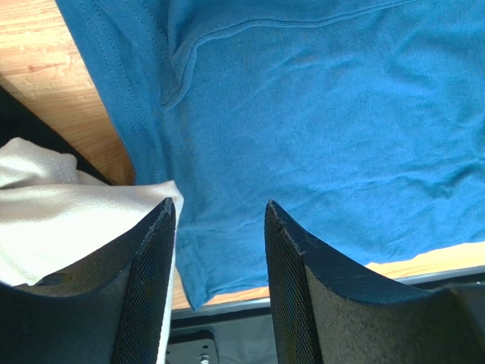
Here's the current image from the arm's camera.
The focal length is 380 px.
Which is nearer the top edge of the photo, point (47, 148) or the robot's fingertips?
Point (47, 148)
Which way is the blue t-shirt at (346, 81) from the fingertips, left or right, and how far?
Right: 7.8 cm
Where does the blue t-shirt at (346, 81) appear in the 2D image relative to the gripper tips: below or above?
Above
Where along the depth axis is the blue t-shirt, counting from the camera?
23.5 cm
